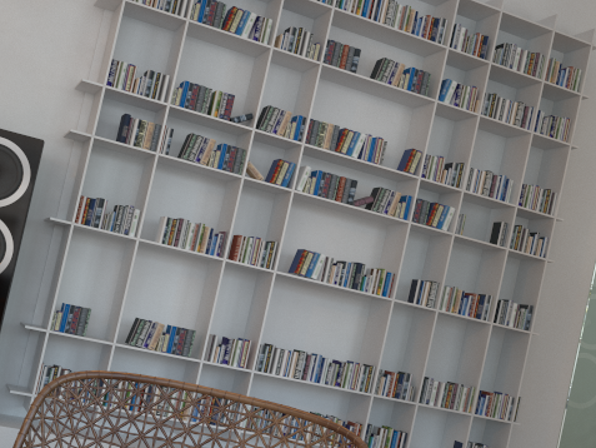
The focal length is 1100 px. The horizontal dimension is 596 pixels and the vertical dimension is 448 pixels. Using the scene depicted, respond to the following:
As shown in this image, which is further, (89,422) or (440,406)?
(440,406)

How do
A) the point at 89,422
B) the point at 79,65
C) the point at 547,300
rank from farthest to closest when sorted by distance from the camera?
the point at 547,300 → the point at 79,65 → the point at 89,422

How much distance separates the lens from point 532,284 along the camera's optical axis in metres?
4.79

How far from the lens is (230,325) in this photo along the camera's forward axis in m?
4.53

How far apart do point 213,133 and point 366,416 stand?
51.1 inches

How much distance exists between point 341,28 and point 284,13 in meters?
0.25

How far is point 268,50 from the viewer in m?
4.42

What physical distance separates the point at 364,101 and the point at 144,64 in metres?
0.92

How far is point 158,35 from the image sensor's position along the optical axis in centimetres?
448

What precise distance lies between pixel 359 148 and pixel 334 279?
1.77ft

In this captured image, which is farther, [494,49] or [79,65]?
[494,49]

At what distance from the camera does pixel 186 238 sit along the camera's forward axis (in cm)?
428

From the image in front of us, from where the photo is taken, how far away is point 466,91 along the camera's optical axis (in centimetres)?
466

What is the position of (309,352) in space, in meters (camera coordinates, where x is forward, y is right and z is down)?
(4.64, 0.05, 0.54)

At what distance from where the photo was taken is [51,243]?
433 centimetres

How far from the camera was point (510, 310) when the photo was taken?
4.69 meters

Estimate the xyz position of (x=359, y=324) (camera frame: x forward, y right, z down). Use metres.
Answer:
(4.71, 0.26, 0.43)

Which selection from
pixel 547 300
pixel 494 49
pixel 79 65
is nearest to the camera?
pixel 79 65

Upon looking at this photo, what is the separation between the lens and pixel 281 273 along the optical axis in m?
4.37

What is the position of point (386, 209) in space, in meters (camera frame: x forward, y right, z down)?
(4.53, 0.36, -0.06)

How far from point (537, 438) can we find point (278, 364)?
138cm

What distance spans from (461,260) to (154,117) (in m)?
1.46

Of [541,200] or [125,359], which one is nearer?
[125,359]
